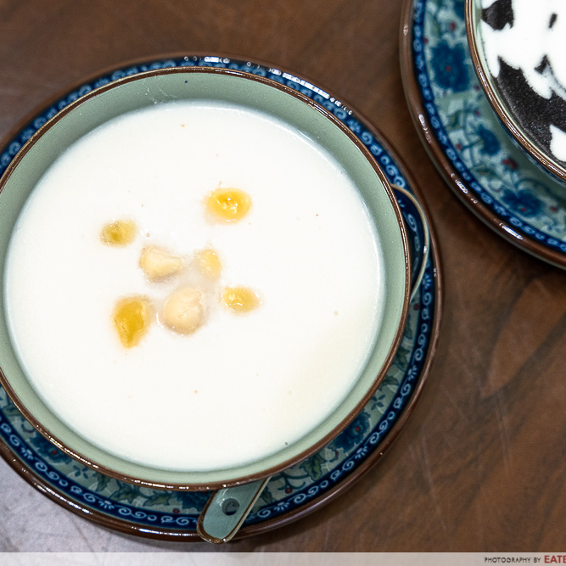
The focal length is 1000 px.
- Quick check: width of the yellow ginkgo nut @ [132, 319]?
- 11 millimetres
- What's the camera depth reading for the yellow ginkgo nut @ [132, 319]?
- 283 millimetres
